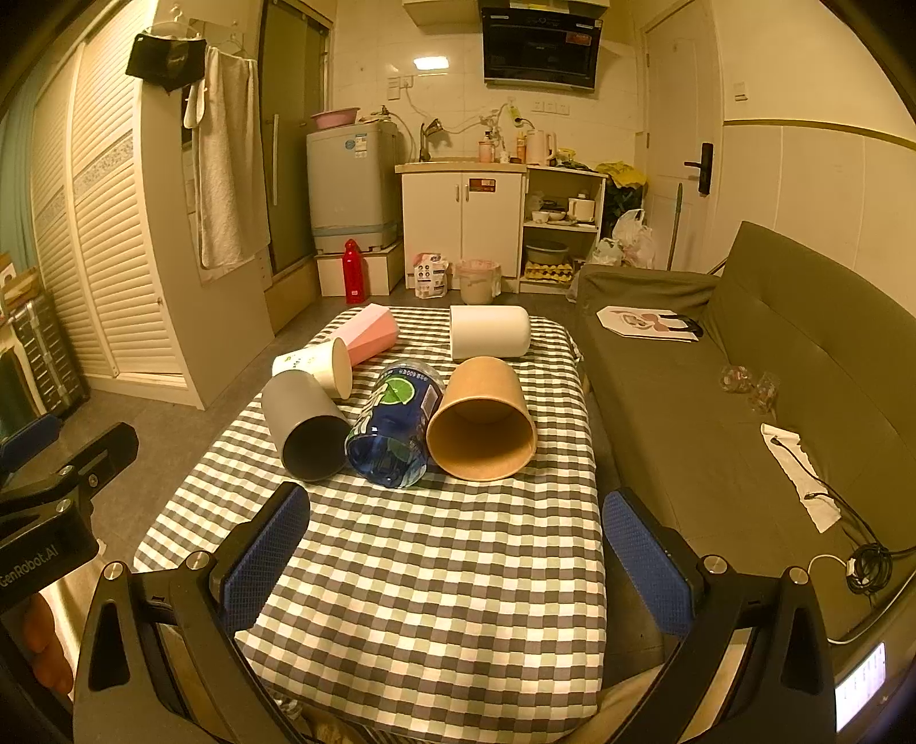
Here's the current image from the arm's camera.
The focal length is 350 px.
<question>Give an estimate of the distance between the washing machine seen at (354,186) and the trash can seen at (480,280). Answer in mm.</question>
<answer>912</answer>
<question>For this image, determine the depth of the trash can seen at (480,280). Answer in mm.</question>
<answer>1830</answer>
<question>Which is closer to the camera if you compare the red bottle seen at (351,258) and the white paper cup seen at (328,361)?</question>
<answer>white paper cup</answer>
